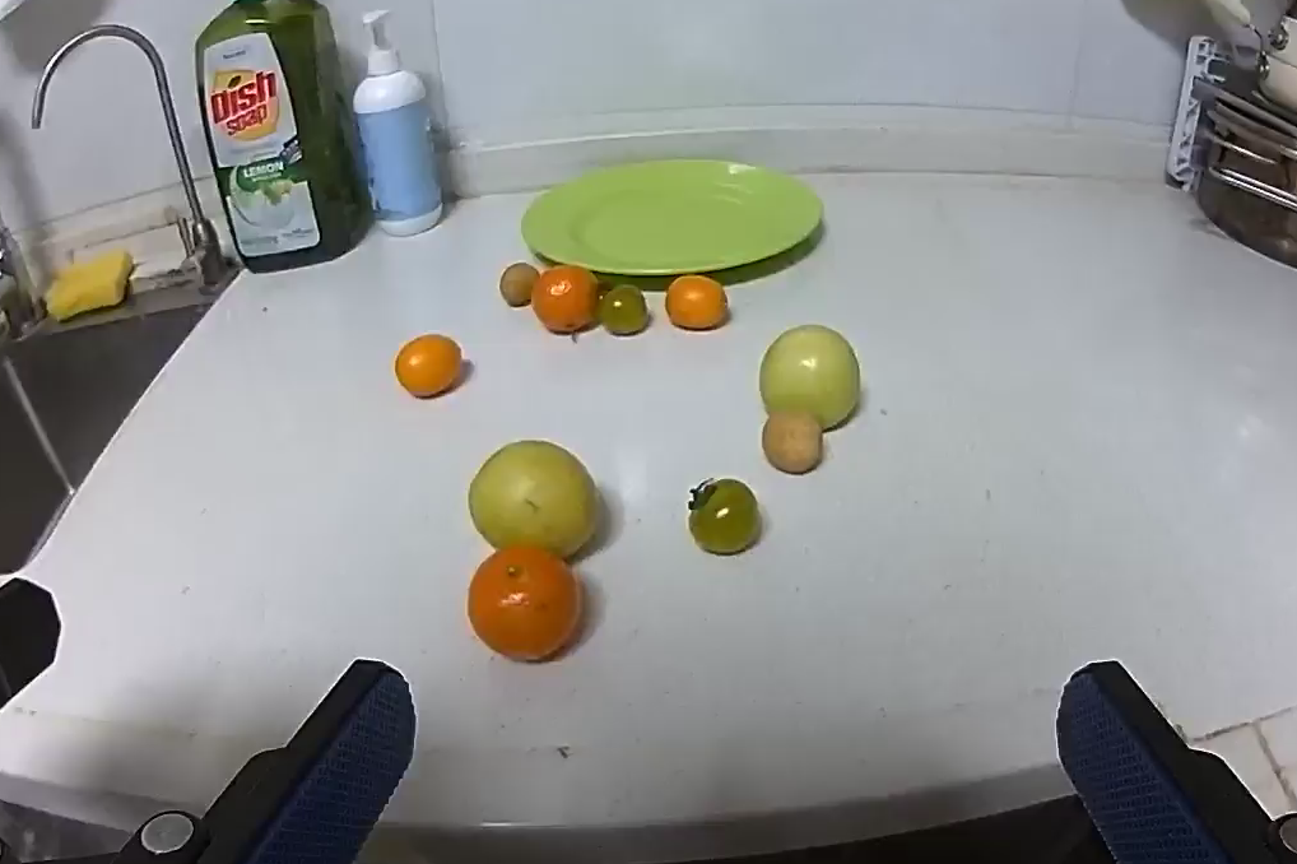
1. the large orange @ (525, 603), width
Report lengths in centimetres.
4.3 cm
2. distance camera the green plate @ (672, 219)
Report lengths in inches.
23.5 in
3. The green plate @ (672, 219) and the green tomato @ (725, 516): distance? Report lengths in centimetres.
34.9 cm
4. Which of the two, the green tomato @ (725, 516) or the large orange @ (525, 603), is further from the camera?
the green tomato
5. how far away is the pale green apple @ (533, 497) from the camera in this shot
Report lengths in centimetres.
29.5 cm
